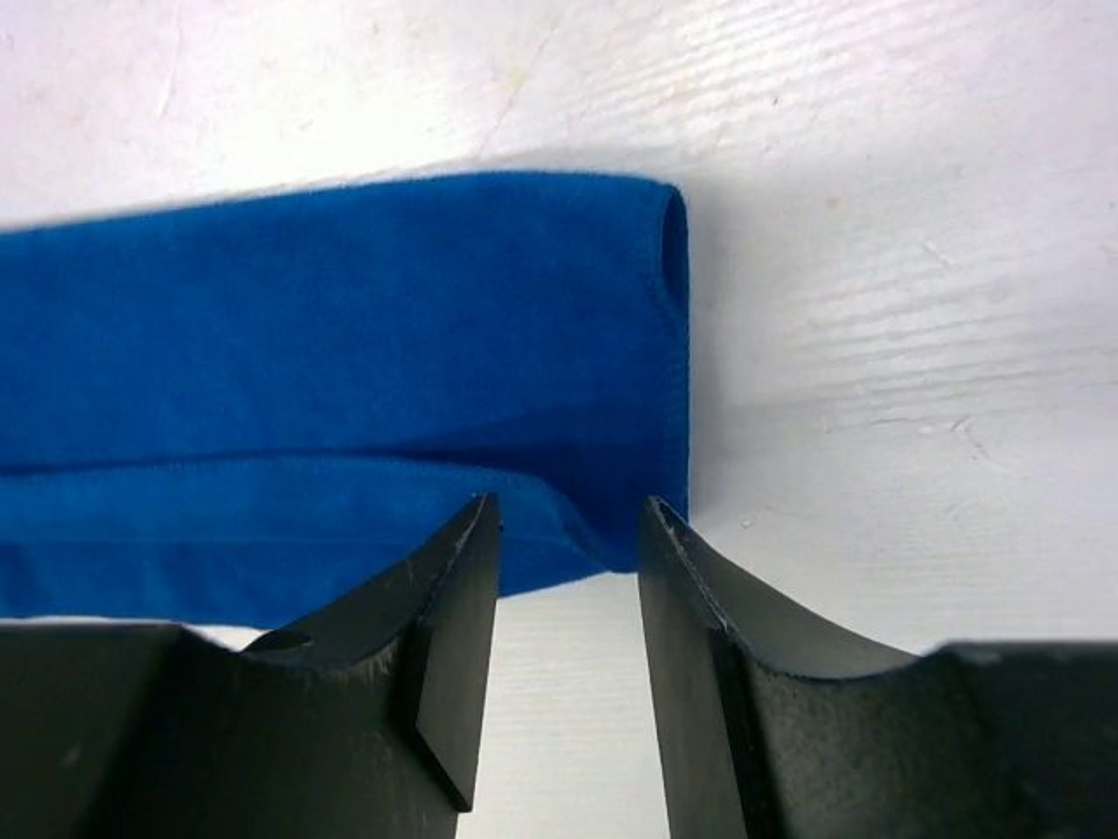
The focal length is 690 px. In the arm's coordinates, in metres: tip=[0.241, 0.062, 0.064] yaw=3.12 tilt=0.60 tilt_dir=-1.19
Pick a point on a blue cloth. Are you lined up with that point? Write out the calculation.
Blue cloth: pixel (257, 392)
Where the gripper would land, going straight down: (611, 442)
Gap right in the image ≈ -0.115 m
Gap up in the image ≈ 0.006 m
Image right, in the arm's axes = (cos(yaw), sin(yaw)) = (cos(3.12), sin(3.12)) = (-1.000, 0.022)
Image up, in the arm's axes = (-sin(yaw), cos(yaw)) = (-0.022, -1.000)
Move = gap right × image right + gap up × image up = -0.115 × (-1.000, 0.022) + 0.006 × (-0.022, -1.000) = (0.115, -0.009) m
New position = tip + move = (0.241, 0.062) + (0.115, -0.009) = (0.356, 0.053) m
Distance to move = √(0.115² + (-0.009)²) = 0.115 m
Lined up (within 0.02 m)? 0.115 ≥ 0.02, so no
